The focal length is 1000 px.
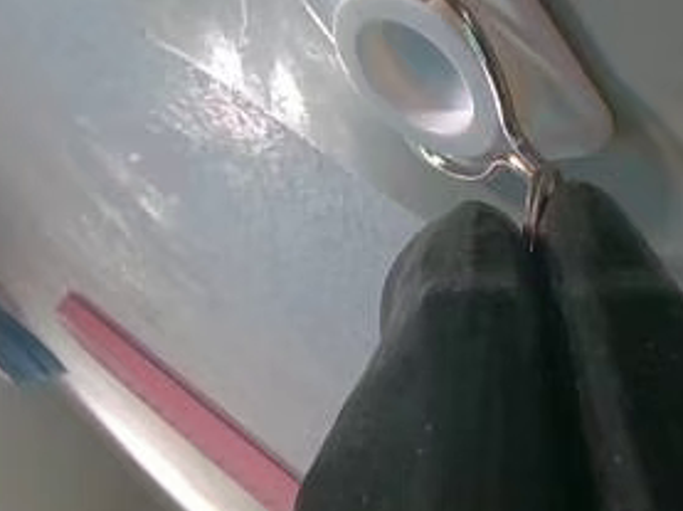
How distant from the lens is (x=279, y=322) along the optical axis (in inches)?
12.90

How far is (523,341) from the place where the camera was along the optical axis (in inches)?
2.77

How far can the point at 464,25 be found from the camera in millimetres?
114

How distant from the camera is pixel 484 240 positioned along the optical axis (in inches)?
3.22

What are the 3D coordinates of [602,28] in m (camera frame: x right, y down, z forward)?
(0.029, -0.025, 0.105)

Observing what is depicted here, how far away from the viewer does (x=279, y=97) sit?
0.656 ft

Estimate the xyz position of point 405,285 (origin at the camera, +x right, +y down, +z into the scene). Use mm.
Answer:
(5, 2, 83)

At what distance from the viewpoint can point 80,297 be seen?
67.2 centimetres

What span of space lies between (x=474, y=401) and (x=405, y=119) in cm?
7.5

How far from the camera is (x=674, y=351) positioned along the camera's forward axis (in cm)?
6.7

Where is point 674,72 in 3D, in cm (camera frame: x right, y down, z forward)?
(3.5, -1.9, 10.1)

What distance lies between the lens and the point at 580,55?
0.111 m

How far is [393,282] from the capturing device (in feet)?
0.314
